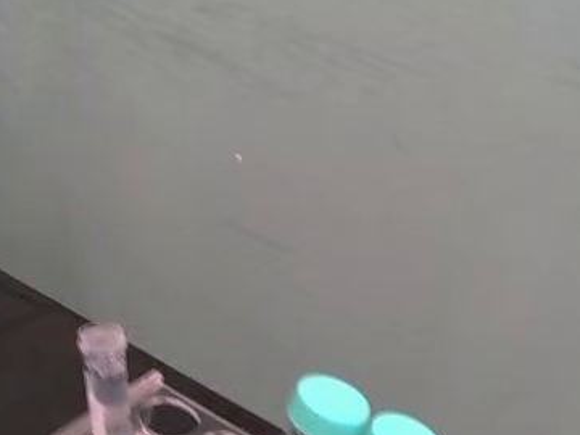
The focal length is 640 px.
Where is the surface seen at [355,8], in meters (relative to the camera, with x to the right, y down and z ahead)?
(0.072, -0.227, 0.713)

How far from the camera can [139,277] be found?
35.40 inches

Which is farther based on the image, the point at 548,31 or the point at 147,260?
the point at 147,260

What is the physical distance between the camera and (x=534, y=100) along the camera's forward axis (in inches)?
25.72

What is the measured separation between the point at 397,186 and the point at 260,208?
178 mm

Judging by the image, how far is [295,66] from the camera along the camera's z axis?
75.2cm

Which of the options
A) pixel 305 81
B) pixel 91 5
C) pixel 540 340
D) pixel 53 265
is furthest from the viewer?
pixel 53 265

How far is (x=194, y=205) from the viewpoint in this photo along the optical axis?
0.840 m

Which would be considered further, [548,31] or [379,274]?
[379,274]

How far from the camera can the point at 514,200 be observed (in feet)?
2.226

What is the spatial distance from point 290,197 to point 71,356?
1.309 ft

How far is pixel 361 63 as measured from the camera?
720 mm

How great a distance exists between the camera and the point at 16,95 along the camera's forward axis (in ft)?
2.996

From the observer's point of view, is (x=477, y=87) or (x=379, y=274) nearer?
(x=477, y=87)

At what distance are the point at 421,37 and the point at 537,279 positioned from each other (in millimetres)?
290

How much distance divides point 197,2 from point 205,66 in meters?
0.074

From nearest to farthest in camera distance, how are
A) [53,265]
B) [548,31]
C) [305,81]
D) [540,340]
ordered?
[548,31]
[540,340]
[305,81]
[53,265]

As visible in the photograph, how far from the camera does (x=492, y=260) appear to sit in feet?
2.295

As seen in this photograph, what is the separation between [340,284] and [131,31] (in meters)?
0.412

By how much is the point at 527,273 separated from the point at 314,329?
0.273m

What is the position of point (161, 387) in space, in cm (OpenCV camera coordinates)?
(-6.6, 8.9, 32.6)

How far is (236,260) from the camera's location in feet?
2.731

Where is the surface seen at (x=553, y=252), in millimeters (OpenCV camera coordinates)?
(284, 37, 671)
